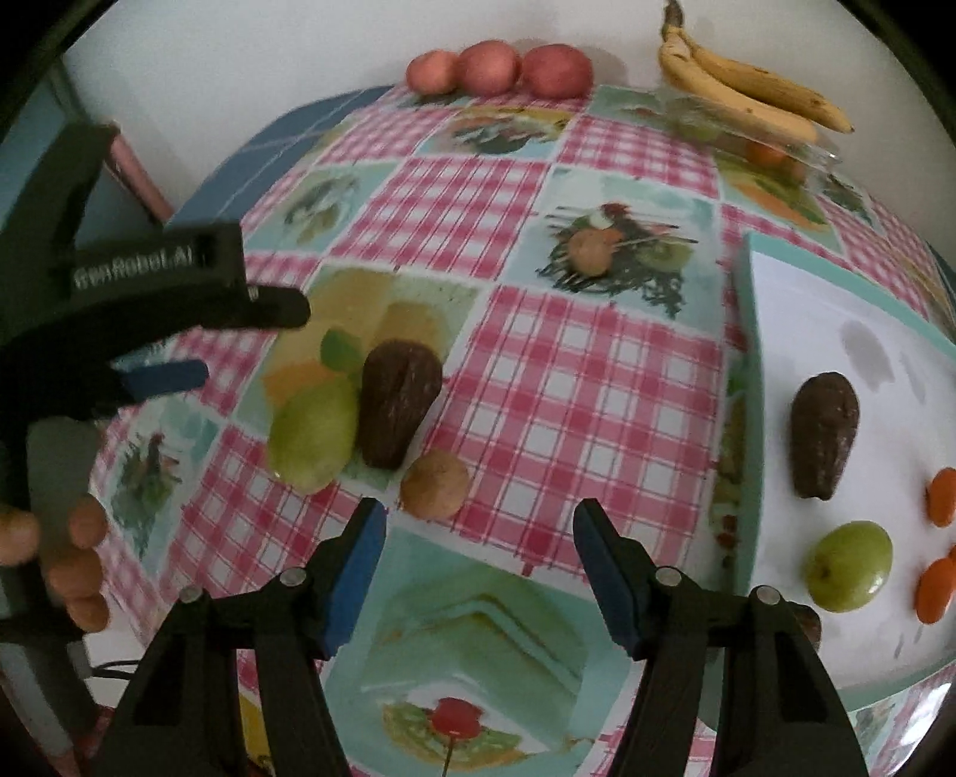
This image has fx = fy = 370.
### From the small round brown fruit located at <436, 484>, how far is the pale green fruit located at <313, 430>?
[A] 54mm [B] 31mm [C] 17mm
A

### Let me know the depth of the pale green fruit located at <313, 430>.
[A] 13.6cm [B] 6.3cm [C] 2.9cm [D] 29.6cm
A

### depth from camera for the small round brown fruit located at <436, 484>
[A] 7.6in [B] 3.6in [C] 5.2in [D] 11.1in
C

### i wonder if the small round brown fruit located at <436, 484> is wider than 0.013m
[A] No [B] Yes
B

